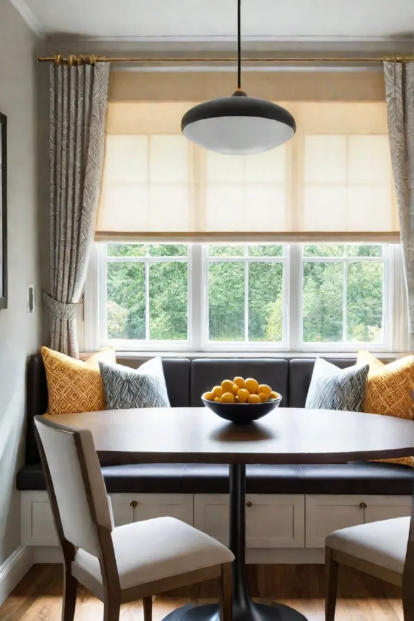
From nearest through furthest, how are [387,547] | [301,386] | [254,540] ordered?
[387,547]
[254,540]
[301,386]

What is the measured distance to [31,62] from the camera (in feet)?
10.7

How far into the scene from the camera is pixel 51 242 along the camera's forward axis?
339cm

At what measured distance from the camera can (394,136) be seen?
338 cm

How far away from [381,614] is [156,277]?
7.39 ft

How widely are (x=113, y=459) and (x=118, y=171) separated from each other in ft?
7.09

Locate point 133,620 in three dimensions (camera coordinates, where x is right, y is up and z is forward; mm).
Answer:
(-317, -1341, 2436)

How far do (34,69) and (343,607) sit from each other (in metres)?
3.30

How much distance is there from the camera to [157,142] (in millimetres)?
3523

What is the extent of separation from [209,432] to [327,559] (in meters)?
0.65

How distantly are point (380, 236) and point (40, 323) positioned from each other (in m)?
2.17

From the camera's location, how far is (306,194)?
3523 millimetres

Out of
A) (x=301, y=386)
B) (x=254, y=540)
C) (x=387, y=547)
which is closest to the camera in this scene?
(x=387, y=547)

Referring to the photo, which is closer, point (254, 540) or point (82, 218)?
point (254, 540)

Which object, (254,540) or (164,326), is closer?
(254,540)

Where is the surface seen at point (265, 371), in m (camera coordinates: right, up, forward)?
(0.35, -0.36, 3.36)

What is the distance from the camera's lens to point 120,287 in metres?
3.69

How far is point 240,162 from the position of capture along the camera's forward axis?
139 inches

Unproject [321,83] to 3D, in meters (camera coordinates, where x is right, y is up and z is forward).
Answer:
(0.71, 1.40, 3.48)

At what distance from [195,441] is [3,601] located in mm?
1409

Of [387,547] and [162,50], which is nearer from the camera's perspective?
[387,547]

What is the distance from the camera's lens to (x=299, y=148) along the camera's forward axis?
352 cm

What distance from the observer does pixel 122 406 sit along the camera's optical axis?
10.0ft
